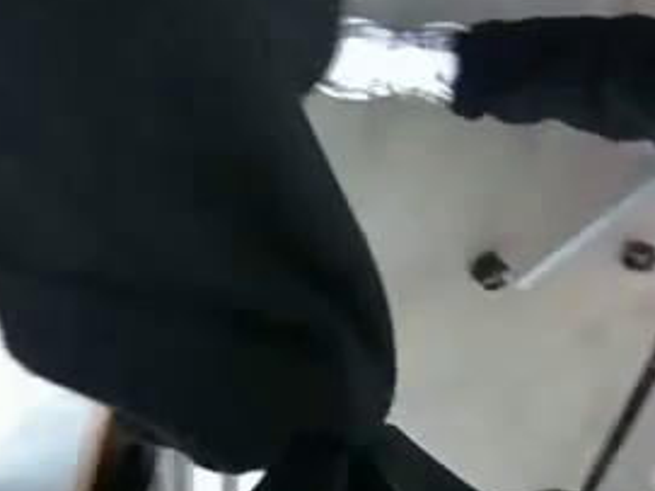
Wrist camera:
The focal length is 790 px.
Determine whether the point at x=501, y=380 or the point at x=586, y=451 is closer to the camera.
the point at x=501, y=380

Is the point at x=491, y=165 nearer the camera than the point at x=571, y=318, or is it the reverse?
the point at x=491, y=165

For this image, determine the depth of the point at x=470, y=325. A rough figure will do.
~1.5 m

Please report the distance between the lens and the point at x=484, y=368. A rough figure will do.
~1.5 m

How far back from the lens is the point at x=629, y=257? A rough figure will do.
~1.6 m

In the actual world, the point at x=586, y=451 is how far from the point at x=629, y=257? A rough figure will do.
~0.5 m

